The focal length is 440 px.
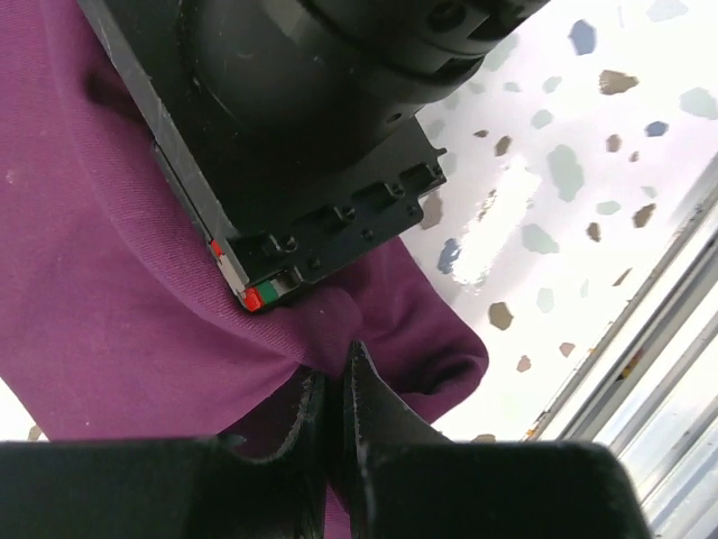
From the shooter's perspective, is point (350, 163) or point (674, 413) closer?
point (350, 163)

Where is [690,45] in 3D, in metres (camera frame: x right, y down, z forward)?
(0.153, -0.107, 0.204)

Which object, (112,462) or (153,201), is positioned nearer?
(112,462)

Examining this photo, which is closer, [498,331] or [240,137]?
[240,137]

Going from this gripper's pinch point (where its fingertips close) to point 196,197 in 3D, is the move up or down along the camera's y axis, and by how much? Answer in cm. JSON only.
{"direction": "up", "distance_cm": 4.1}

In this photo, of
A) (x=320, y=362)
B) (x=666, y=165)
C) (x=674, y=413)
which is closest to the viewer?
(x=320, y=362)

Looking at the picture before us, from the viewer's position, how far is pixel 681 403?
239 mm

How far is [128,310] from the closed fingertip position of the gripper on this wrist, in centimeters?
8.5

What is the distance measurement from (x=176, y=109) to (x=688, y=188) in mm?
237

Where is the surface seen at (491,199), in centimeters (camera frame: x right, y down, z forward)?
(6.4, -3.8, 22.4)

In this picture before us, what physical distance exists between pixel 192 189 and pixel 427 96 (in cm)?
5.4

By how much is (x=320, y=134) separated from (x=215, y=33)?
0.03 meters

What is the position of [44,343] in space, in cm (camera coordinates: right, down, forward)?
(-13.1, 2.8, 17.6)

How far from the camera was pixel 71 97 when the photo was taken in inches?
5.34

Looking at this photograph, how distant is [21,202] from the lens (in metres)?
0.17

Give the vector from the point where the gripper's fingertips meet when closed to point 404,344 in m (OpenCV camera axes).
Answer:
(0.023, 0.003, 0.024)

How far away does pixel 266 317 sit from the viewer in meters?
0.12

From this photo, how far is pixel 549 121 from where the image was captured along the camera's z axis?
0.704ft

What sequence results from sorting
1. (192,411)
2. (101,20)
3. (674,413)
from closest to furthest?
1. (101,20)
2. (192,411)
3. (674,413)

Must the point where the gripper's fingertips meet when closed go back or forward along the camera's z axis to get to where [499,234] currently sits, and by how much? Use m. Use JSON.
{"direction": "forward", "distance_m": 0.079}

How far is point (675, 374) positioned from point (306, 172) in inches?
9.41

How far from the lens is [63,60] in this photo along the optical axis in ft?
0.45

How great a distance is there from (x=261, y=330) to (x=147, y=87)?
2.58 inches

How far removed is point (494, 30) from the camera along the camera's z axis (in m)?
0.08

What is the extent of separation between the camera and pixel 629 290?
228 mm

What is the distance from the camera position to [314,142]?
9.5 centimetres

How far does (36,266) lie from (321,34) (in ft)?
0.55
